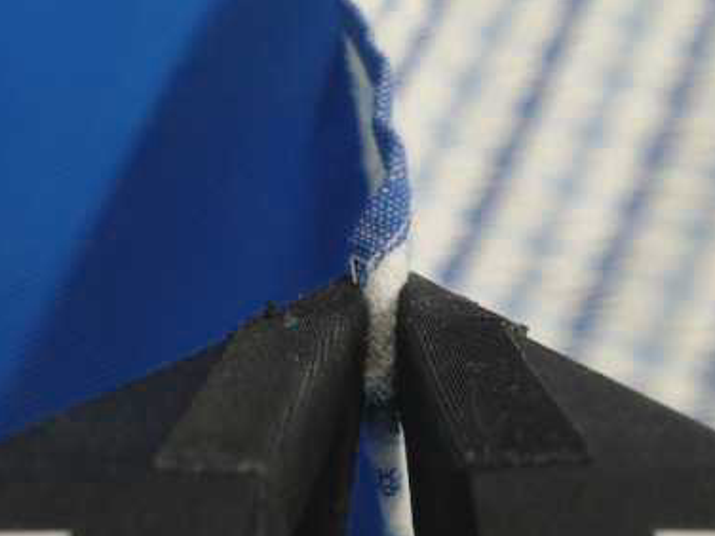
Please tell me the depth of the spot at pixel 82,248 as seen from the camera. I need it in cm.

23.2 cm

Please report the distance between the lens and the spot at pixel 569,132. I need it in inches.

9.6 in

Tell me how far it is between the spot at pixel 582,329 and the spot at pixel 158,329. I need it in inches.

3.1 in

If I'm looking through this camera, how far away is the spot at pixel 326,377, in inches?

4.7 in

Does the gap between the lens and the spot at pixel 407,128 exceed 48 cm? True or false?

false

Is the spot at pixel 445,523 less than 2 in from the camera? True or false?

false

